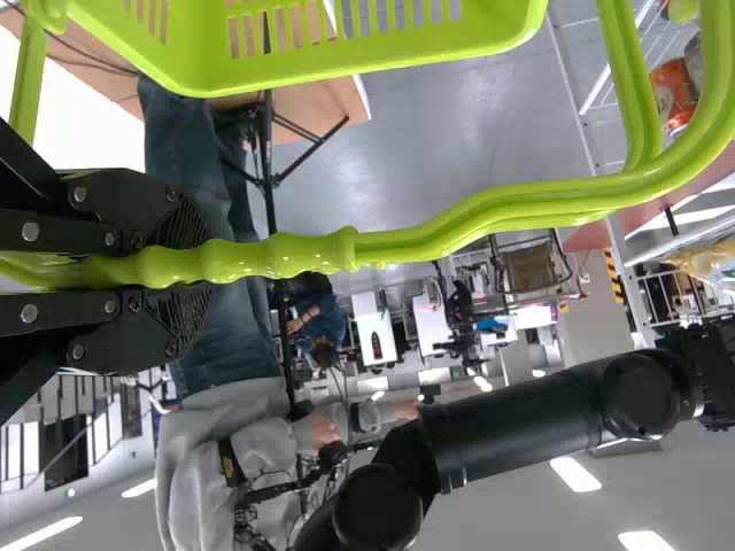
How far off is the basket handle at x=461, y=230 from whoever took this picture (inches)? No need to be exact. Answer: 6
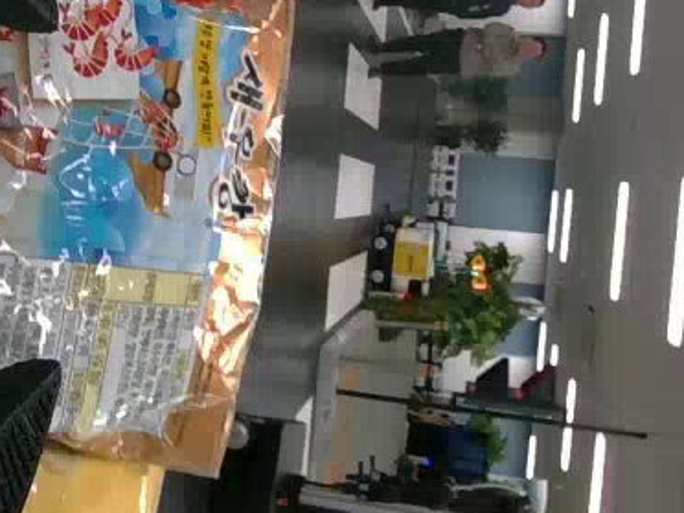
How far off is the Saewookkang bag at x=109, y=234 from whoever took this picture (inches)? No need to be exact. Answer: 8
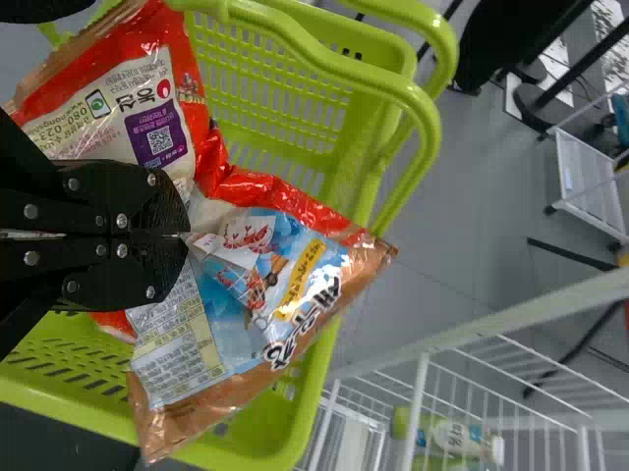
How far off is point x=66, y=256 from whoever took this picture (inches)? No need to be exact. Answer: 4
